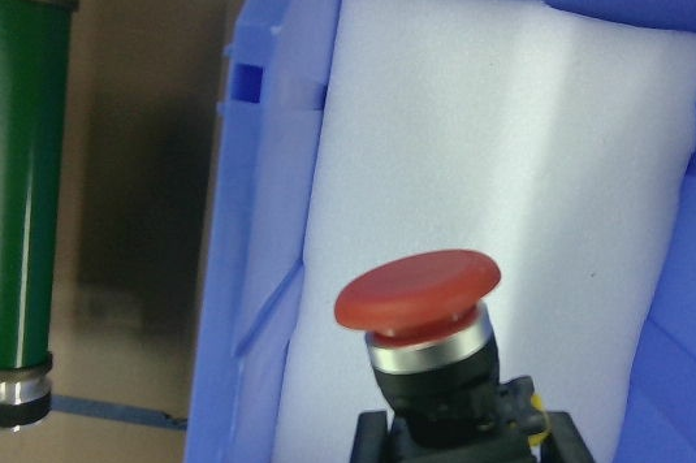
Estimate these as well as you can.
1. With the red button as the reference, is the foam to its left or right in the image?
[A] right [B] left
[A] right
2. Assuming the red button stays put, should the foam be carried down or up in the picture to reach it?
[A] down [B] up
[A] down
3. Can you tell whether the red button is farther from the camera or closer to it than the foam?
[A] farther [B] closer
[B] closer
